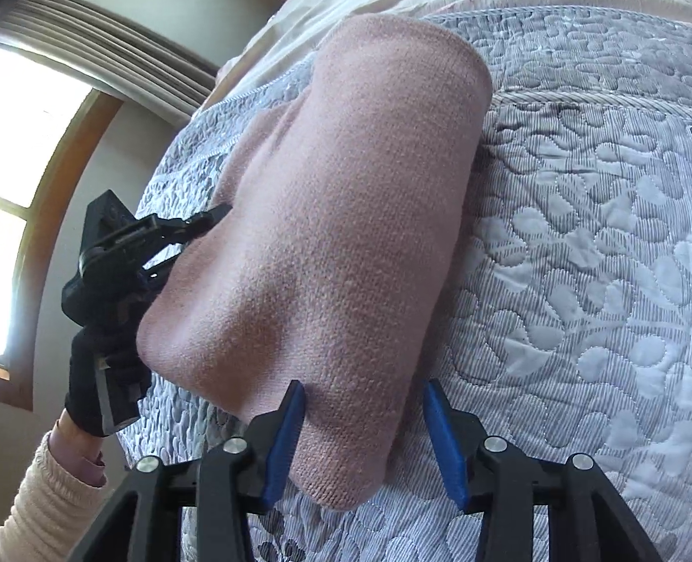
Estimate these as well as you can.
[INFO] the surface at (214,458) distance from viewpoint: 3 inches.
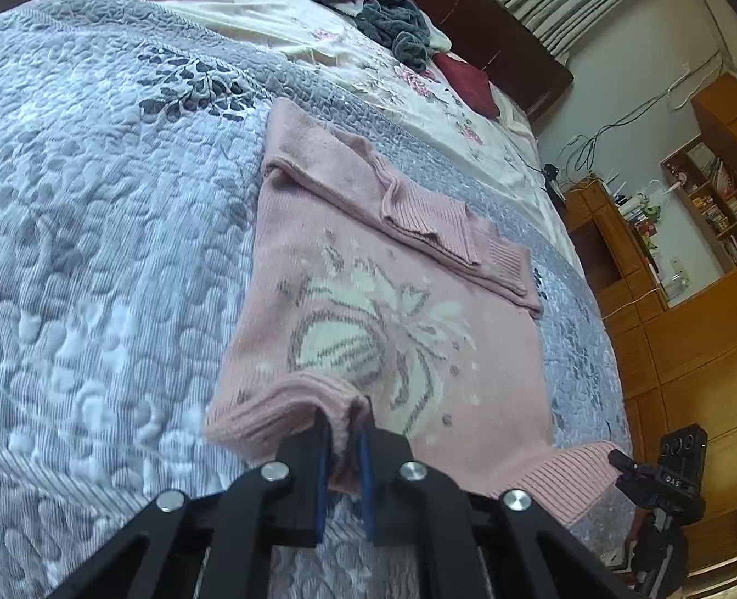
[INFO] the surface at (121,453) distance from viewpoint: 5 inches.
